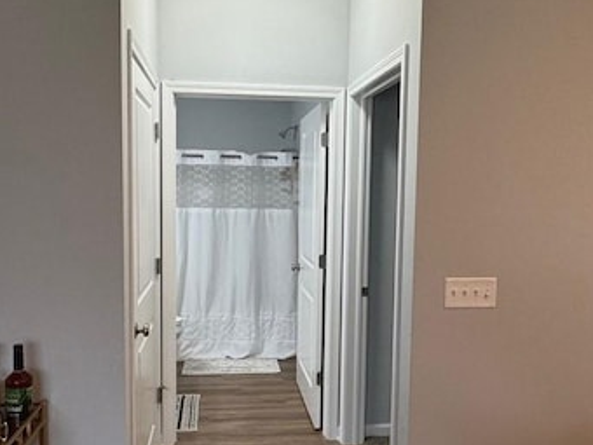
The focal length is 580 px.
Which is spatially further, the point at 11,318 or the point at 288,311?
the point at 288,311

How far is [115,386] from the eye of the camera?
2033 mm

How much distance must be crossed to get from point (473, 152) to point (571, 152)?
1.27ft

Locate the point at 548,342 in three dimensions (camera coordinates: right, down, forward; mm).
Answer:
(971, 466, 2241)

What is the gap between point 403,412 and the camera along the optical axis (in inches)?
88.6

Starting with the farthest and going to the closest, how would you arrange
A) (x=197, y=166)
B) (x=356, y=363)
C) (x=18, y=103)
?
1. (x=197, y=166)
2. (x=356, y=363)
3. (x=18, y=103)

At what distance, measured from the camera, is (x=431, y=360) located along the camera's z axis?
2.19 m

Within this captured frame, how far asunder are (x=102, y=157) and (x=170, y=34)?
1.36 m

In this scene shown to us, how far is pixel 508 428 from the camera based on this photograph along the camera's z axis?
2.24 m

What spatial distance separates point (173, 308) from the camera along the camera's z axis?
3300 millimetres

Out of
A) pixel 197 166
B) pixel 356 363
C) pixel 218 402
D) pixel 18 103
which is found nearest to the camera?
pixel 18 103

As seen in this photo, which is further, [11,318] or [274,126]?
[274,126]

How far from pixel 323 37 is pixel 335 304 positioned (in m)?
1.49

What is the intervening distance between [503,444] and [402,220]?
3.12 ft

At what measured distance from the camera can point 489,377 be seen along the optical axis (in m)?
2.22

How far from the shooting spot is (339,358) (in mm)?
3328

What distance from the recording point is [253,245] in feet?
16.4

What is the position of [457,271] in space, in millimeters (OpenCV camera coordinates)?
(604, 185, 2184)

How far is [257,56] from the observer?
3.15 metres

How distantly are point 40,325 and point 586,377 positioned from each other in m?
2.05

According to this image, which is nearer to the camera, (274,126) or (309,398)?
(309,398)

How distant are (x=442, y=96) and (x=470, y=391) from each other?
1.11m

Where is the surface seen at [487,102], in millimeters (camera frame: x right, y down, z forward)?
(698, -438, 2155)
